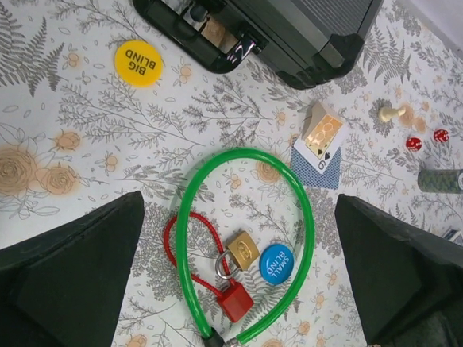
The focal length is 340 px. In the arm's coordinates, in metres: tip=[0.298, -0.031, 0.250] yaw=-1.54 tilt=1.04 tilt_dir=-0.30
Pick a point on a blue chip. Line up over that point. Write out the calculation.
Blue chip: pixel (277, 260)
Spot straight below the gripper: (133, 193)
Gap right in the picture ≈ 0.178 m
Gap up in the picture ≈ -0.086 m
Picture right, in the arm's axes = (cos(yaw), sin(yaw)) = (cos(-1.54), sin(-1.54)) = (0.031, -1.000)
Picture up, in the arm's axes = (-sin(yaw), cos(yaw)) = (1.000, 0.031)
Move = gap right * picture right + gap up * picture up = 0.178 * (0.031, -1.000) + (-0.086) * (1.000, 0.031) = (-0.080, -0.181) m
New position = tip + move = (0.298, -0.031) + (-0.080, -0.181) = (0.218, -0.212) m
Distance to move = sqrt((-0.080)^2 + (-0.181)^2) = 0.198 m
Lined up to begin with (within 0.02 m)? 0.198 >= 0.02, so no
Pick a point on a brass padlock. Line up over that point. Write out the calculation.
Brass padlock: pixel (242, 249)
Spot straight below the gripper: (133, 193)
Gap right in the picture ≈ 0.124 m
Gap up in the picture ≈ -0.067 m
Picture right, in the arm's axes = (cos(yaw), sin(yaw)) = (cos(-1.54), sin(-1.54)) = (0.031, -1.000)
Picture up, in the arm's axes = (-sin(yaw), cos(yaw)) = (1.000, 0.031)
Move = gap right * picture right + gap up * picture up = 0.124 * (0.031, -1.000) + (-0.067) * (1.000, 0.031) = (-0.063, -0.126) m
New position = tip + move = (0.298, -0.031) + (-0.063, -0.126) = (0.235, -0.157) m
Distance to move = sqrt((-0.063)^2 + (-0.126)^2) = 0.141 m
Lined up to begin with (within 0.02 m)? 0.141 >= 0.02, so no
